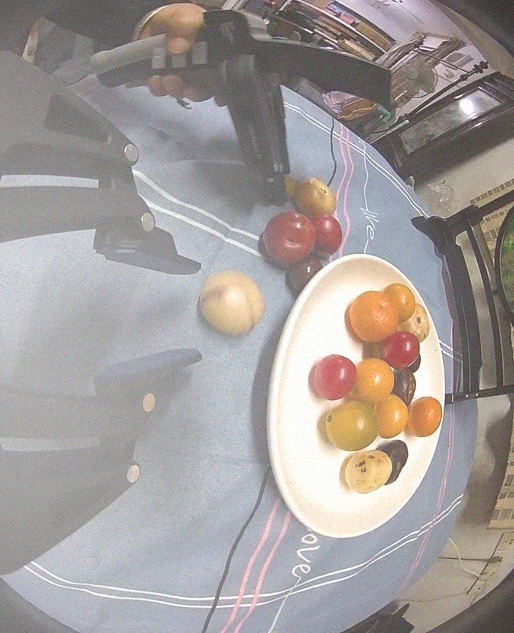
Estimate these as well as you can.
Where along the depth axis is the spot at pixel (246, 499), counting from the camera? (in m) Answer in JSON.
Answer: {"result_m": 0.127}
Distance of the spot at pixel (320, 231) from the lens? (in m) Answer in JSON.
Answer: {"result_m": 0.189}
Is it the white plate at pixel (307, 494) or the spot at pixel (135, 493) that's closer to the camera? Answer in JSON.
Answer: {"result": "spot at pixel (135, 493)"}
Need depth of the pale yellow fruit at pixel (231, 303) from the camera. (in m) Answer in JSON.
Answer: {"result_m": 0.135}
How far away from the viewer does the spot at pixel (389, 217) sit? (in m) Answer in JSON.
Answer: {"result_m": 0.318}
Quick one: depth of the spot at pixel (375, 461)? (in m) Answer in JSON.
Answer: {"result_m": 0.145}
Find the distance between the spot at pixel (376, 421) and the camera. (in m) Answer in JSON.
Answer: {"result_m": 0.144}
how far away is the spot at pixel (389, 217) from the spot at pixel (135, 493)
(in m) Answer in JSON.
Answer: {"result_m": 0.436}
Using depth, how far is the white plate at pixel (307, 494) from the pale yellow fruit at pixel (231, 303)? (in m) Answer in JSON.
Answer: {"result_m": 0.144}
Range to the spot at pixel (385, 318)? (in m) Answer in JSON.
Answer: {"result_m": 0.176}
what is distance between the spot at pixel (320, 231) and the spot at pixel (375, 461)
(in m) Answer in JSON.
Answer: {"result_m": 0.191}
